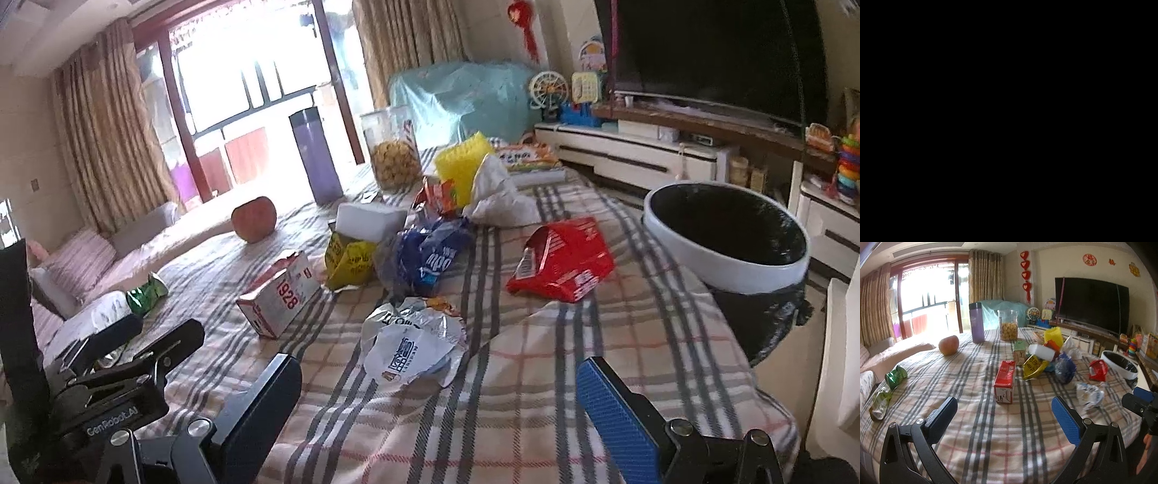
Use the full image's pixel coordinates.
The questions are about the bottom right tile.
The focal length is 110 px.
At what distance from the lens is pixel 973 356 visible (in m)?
0.395

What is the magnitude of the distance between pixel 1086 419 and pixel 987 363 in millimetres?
290

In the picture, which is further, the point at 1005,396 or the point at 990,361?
the point at 990,361

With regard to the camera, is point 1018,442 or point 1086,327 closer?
point 1018,442

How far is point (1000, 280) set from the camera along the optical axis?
2336 mm

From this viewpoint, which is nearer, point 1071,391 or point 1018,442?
point 1018,442

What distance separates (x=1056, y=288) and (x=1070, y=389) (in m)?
1.836

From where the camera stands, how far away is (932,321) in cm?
299.6

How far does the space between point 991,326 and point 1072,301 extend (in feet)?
4.739

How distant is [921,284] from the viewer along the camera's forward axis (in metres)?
2.172

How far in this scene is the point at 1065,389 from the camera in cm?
23.1

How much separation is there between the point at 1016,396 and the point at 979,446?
12.3 centimetres

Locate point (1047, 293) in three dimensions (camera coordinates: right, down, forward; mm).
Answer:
(816, -1335, 1730)

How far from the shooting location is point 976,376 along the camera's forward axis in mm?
286

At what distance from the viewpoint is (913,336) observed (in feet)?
8.788

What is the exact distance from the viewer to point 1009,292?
245.5cm

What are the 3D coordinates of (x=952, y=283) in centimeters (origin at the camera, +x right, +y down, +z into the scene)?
(-159.6, -252.3, 263.4)
